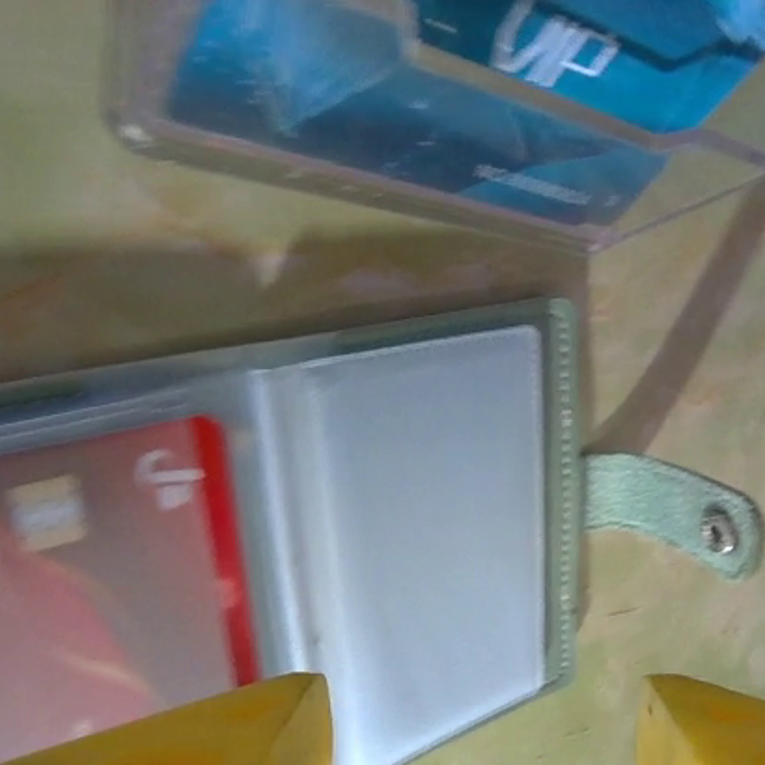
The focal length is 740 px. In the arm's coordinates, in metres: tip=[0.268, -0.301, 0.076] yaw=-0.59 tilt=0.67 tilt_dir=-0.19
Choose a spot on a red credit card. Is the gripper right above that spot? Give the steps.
Red credit card: pixel (60, 584)
Going straight down, the gripper lands at: (311, 530)
Offset right in the image: about -0.042 m
Offset up in the image: about 0.000 m
Image right, in the arm's axes = (cos(yaw), sin(yaw)) = (cos(-0.59), sin(-0.59)) = (0.831, -0.556)
Image up, in the arm's axes = (-sin(yaw), cos(yaw)) = (0.556, 0.831)
Move = offset right * image right + offset up * image up = -0.042 * (0.831, -0.556) + 0.000 * (0.556, 0.831) = (-0.035, 0.023) m
Target = tip + move = (0.268, -0.301) + (-0.035, 0.023) = (0.233, -0.278) m
Distance to move = sqrt((-0.035)^2 + 0.023^2) = 0.042 m
Lined up (within 0.02 m)? 0.042 >= 0.02, so no
